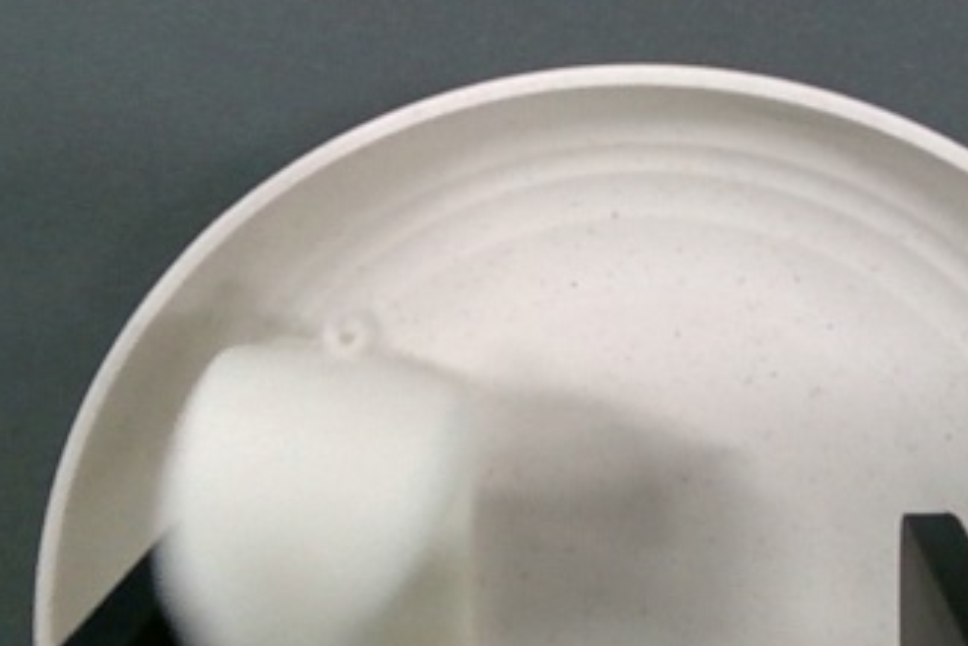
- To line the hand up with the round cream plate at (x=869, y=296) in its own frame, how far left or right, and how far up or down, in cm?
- The in-plane displacement from the gripper axis to the round cream plate at (x=869, y=296) amounts to 4.9 centimetres to the right and 3.6 centimetres up.
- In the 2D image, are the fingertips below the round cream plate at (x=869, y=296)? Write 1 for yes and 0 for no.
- 1.
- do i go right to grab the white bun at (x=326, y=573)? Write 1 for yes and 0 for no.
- 0
